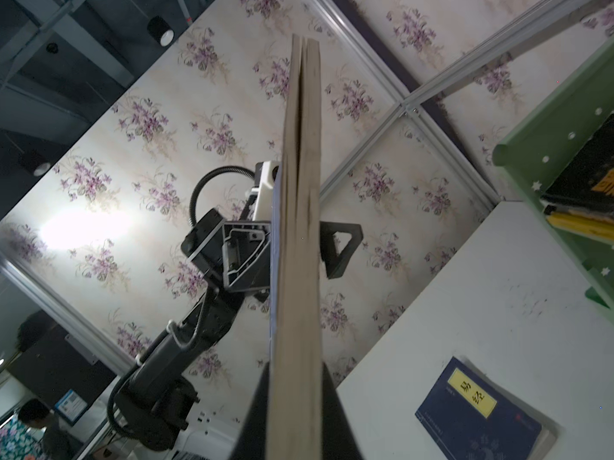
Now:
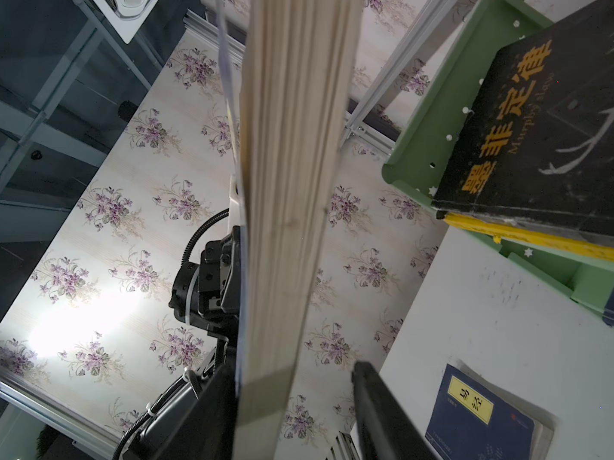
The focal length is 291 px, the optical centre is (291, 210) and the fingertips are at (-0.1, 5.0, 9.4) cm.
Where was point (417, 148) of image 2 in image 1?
[539, 136]
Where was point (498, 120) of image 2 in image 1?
out of view
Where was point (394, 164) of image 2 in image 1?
[511, 147]
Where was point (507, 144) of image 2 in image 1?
out of view
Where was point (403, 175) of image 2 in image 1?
[515, 161]
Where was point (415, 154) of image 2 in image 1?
[534, 142]
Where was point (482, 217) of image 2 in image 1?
out of view
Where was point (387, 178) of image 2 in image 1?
[497, 159]
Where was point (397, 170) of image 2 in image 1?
[510, 154]
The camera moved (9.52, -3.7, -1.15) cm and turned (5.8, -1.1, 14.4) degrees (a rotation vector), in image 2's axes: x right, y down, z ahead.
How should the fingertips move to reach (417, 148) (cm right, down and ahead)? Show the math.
Match in image 1: (539, 136)
Lens distortion: small
With the camera's turn undone = (539, 136) rotated by (-5.8, 1.1, -14.4) degrees = (519, 107)
Parallax in x = 519 - 417 = 102 px
Pixels from centre = 519 - 291 = 228 px
Depth = (focal length * move right - pixels from centre * move ahead) / parallax = (291 * 9.52 - 228 * (-1.15)) / 102 = (2770.32 - (-262.2)) / 102 = 3032.52 / 102 = 29.7 cm
Right of the camera ~ 12.9 cm
Down from the camera ~ -6.0 cm
From the fingertips = (right, down, depth) - fingertips = (12.9, -6.0, 29.7) - (-0.1, 5.0, 9.4) = (13.0, -11.0, 20.3) cm
If I closed now, would that point be between the fingertips? no
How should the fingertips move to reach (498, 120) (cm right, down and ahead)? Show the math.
Match in image 1: out of view, so can't triangulate
Depth ~ 23.6 cm
Right of the camera ~ 16.8 cm
Down from the camera ~ -6.9 cm
From the fingertips = (right, down, depth) - fingertips = (16.8, -6.9, 23.6) - (-0.1, 5.0, 9.4) = (16.9, -11.9, 14.2) cm
If I closed now, would that point be between the fingertips? no
